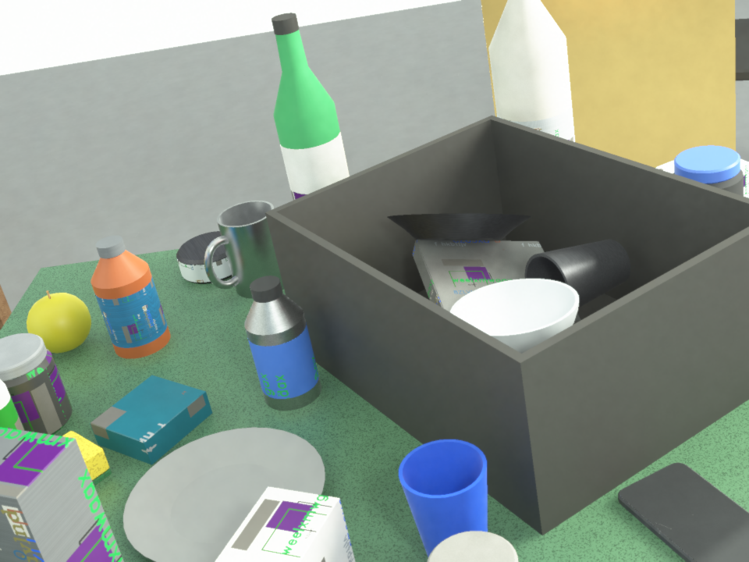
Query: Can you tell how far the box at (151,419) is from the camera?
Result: 104.0 cm
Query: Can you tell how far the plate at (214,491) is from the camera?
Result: 96.5 cm
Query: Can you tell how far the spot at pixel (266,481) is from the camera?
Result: 96.5 cm
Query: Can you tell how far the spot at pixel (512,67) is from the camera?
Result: 117.9 cm
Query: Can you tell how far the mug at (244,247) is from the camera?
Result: 124.3 cm
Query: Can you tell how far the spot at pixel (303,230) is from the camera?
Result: 102.4 cm
